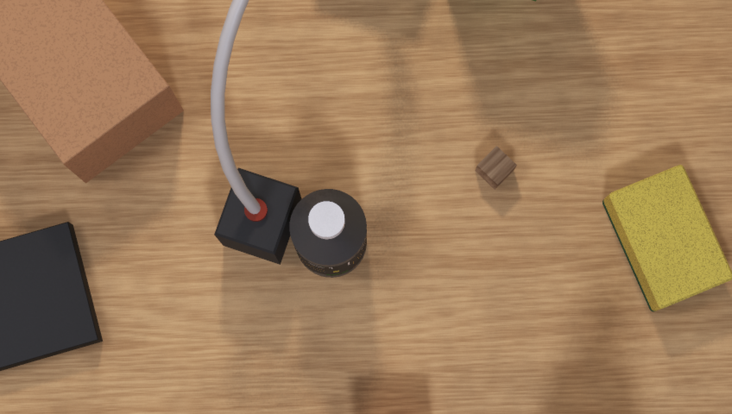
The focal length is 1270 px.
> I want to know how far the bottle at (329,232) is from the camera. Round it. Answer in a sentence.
Seen from the camera, the bottle at (329,232) lies at a depth of 105 centimetres.
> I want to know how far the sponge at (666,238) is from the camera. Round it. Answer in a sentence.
Seen from the camera, the sponge at (666,238) lies at a depth of 115 centimetres.
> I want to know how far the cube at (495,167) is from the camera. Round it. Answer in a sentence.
Seen from the camera, the cube at (495,167) lies at a depth of 117 centimetres.
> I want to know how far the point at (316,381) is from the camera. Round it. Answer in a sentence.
Seen from the camera, the point at (316,381) lies at a depth of 117 centimetres.
